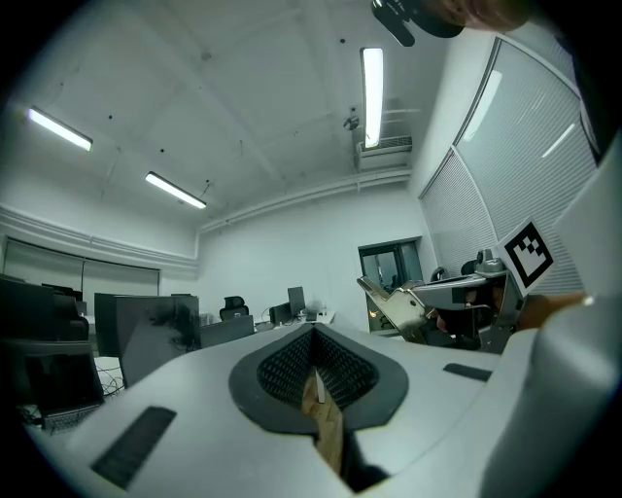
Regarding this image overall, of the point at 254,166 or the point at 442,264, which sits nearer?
the point at 442,264

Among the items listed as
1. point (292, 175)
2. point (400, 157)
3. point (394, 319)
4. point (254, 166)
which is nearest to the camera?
point (394, 319)

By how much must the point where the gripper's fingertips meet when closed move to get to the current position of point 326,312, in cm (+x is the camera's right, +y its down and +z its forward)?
(21.5, 87.5, 196.6)

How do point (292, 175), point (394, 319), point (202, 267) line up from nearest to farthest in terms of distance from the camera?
point (394, 319) → point (292, 175) → point (202, 267)

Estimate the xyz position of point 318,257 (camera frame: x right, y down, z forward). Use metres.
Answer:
(0.134, 0.128, 2.722)

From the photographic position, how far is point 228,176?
101.94 inches

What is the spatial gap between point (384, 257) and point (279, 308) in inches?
83.79

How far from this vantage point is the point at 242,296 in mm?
3036

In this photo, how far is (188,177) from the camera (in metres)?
2.27

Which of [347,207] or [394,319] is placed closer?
[394,319]

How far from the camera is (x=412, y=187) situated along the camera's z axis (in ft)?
7.32

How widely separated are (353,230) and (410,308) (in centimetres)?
259.3

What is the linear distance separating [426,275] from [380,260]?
0.91 m

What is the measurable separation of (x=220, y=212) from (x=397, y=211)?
4.25 m

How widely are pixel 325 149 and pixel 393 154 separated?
3.979 feet

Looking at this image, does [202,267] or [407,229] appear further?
[202,267]

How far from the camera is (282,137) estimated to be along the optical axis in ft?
6.76

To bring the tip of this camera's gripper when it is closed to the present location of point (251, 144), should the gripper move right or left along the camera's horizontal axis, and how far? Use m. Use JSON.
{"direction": "left", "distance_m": 0.969}

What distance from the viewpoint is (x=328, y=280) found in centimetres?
257.6

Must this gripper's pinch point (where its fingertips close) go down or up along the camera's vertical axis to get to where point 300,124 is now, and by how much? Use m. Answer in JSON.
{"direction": "up", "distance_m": 2.048}

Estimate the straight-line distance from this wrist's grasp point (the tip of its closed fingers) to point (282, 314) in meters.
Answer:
1.92

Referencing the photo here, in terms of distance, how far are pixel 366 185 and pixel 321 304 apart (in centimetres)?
224.6

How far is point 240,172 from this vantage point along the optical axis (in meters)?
2.57

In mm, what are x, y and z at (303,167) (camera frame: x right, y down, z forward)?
(-152, -1701, 2772)

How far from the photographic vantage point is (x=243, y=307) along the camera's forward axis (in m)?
2.08

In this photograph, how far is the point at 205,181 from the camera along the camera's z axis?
2520 mm

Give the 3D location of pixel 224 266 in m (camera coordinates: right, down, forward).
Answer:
(-2.147, 0.414, 3.338)
